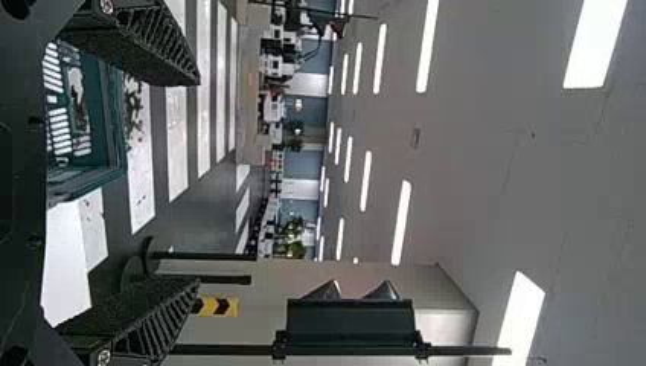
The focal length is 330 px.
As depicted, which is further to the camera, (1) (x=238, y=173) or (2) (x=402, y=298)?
(1) (x=238, y=173)

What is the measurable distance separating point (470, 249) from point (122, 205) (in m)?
2.74

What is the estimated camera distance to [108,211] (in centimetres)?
211.0

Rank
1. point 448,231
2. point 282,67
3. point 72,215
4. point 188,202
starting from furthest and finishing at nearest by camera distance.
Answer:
point 282,67, point 188,202, point 448,231, point 72,215

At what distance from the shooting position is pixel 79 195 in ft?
1.26

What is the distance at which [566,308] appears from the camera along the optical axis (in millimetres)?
1813

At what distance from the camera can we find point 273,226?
10643mm

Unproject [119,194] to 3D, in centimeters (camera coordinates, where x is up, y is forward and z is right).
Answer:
(-8.8, 222.4, -137.9)

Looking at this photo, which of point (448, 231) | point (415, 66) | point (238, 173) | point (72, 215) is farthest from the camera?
point (238, 173)

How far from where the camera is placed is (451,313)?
261.9cm

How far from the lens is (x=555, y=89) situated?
1.99m

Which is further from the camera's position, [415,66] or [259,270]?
[415,66]

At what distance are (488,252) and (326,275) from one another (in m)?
1.39

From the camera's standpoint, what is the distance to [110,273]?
2173 millimetres

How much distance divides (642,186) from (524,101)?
0.98 m

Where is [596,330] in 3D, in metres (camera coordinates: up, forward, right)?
(-0.741, 1.631, 1.361)

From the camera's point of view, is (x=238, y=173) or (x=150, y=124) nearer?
(x=150, y=124)

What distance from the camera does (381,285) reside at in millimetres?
2066

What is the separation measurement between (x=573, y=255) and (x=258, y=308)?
2.08m

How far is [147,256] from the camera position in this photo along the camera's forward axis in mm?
2651

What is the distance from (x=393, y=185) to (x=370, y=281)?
2307 millimetres

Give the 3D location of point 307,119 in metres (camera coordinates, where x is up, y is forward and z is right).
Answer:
(2.383, 12.774, -0.622)

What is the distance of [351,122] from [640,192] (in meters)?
7.59
